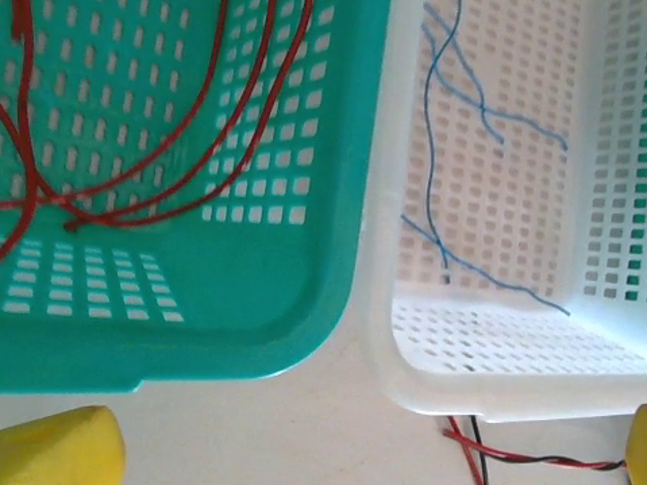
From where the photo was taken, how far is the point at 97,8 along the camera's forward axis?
23.6 cm

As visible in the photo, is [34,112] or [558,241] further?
[558,241]

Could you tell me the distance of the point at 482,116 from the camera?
1.075 feet

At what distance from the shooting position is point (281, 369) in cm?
16.8

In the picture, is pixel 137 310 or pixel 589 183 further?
pixel 589 183

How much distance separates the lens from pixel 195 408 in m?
0.262

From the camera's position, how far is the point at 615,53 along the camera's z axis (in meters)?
0.362

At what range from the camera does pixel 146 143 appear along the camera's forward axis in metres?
0.249

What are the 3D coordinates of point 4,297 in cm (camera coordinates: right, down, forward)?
(-9.1, 1.6, 15.9)

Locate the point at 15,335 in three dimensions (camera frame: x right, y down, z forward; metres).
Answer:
(-0.077, 0.023, 0.139)

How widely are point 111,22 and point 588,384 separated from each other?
271mm

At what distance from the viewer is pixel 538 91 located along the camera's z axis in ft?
1.159

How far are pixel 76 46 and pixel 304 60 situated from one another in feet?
0.344

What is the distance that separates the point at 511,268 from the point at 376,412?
13.0 cm

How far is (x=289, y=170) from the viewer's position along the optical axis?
19.7 cm

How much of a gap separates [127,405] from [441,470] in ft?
0.638

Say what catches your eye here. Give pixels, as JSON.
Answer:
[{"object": "thin blue-grey cable", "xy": [432, 156]}, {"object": "thin red cable", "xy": [34, 189]}]

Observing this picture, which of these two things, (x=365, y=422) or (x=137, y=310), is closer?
(x=137, y=310)
